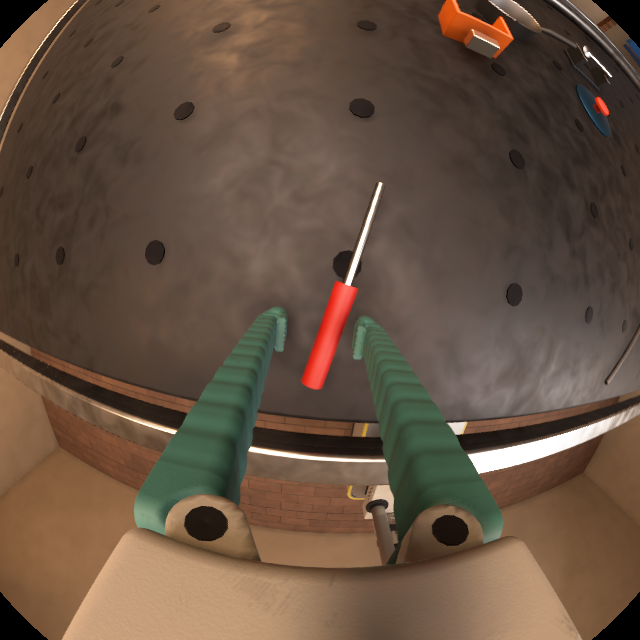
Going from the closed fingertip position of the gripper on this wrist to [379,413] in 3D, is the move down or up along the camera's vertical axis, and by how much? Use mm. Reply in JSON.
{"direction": "down", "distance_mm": 42}

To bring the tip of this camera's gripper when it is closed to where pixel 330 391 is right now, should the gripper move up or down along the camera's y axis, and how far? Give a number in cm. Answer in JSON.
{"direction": "down", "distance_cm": 8.1}

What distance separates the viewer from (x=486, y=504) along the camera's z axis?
1.82 inches

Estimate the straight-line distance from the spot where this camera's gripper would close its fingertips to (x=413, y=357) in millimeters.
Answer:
132

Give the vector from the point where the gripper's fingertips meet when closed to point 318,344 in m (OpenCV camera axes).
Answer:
(-0.002, 0.014, -0.010)

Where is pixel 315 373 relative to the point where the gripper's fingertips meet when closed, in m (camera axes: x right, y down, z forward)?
(-0.005, 0.049, -0.007)

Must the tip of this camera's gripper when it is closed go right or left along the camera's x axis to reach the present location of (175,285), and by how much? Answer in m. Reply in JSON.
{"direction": "left", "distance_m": 0.196}

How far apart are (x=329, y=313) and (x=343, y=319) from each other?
0.057 feet

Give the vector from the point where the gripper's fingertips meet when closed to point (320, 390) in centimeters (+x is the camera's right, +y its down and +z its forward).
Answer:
(0.1, 8.0, 2.7)

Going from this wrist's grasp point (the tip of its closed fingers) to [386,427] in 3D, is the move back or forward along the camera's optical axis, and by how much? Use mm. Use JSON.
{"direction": "back", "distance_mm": 183}

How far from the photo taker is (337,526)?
147.6 centimetres

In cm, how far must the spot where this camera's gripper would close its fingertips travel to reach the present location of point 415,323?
12.5

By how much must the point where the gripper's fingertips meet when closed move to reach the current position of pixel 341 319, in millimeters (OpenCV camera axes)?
(24, -15, -17)

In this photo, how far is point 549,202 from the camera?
0.274 metres

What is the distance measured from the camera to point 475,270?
299mm

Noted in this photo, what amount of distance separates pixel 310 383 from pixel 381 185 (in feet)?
0.825

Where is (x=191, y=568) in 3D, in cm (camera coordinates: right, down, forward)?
(-1.9, 3.6, 2.1)

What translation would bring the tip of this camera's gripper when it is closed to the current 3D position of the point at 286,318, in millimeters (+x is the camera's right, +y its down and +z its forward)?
(-39, -16, -7)

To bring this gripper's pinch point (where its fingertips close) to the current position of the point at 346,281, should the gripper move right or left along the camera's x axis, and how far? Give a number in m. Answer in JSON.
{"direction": "right", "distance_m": 0.030}
